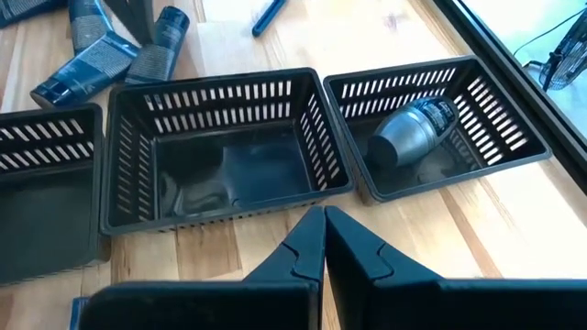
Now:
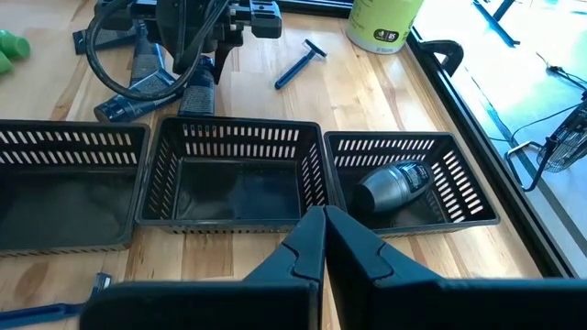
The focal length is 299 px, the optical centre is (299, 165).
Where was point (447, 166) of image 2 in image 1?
[473, 97]
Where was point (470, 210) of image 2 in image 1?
[508, 146]
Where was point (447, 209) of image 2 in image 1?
[478, 148]
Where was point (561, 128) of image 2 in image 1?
[565, 40]
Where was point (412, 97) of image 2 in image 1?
[415, 22]
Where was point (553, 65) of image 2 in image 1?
out of view
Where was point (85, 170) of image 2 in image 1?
[37, 174]
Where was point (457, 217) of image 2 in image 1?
[492, 156]
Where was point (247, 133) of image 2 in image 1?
[227, 94]
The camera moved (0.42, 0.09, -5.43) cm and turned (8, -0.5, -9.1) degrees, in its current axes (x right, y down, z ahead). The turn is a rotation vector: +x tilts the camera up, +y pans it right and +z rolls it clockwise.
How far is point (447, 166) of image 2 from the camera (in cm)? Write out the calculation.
Same point in image 1: (473, 97)
Lens distortion: small
Without the rotation = (473, 97) rotated by (-8, 0.5, 9.1) degrees = (479, 167)
Parallax in x = 479 - 447 = 32 px
Pixels from centre = 479 - 299 = 180 px
Depth = (focal length · move right - pixels from centre · move ahead) / parallax = (299 · 0.42 - 180 · (-5.43)) / 32 = (125.58 - (-977.4)) / 32 = 1102.98 / 32 = 34.5 cm
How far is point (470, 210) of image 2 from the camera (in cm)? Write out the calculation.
Same point in image 1: (508, 146)
Lens distortion: small
Without the rotation = (508, 146) rotated by (-8, 0.5, 9.1) degrees = (511, 222)
Parallax in x = 511 - 470 = 41 px
Pixels from centre = 511 - 299 = 212 px
Depth = (focal length · move right - pixels from centre · move ahead) / parallax = (299 · 0.42 - 212 · (-5.43)) / 41 = (125.58 - (-1151.16)) / 41 = 1276.74 / 41 = 31.1 cm
